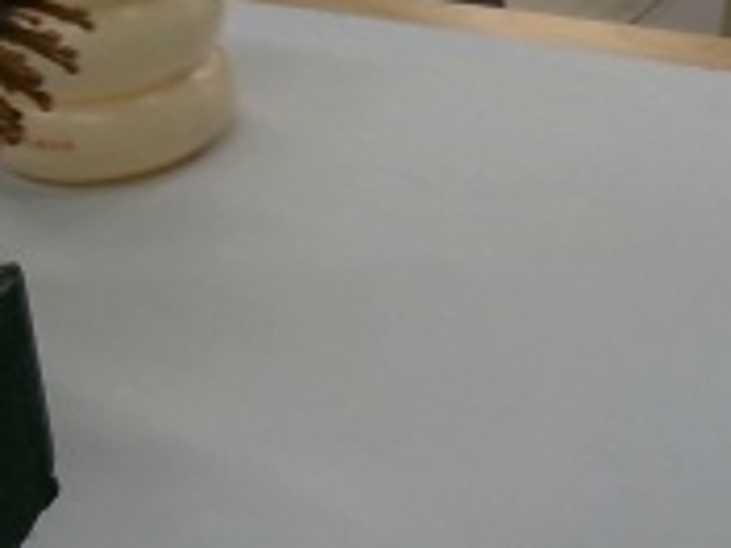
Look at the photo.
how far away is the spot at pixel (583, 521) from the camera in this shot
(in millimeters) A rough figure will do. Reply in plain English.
About 195 mm from the camera.

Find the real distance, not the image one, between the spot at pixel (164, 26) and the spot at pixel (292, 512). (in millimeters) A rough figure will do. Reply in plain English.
About 196 mm, straight-line.

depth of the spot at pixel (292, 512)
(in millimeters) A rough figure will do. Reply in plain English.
Maybe 205 mm.

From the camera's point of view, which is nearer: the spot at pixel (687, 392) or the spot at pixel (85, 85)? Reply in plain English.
The closer one is the spot at pixel (687, 392).

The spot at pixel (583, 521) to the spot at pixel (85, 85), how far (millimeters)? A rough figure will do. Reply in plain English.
About 229 mm.

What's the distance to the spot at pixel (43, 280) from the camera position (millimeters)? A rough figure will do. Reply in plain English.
I'd estimate 294 mm.

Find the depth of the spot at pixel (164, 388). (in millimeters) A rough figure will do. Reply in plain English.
The camera is 245 mm from the spot at pixel (164, 388).

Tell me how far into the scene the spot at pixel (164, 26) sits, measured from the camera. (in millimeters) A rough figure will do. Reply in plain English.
It's about 329 mm away.

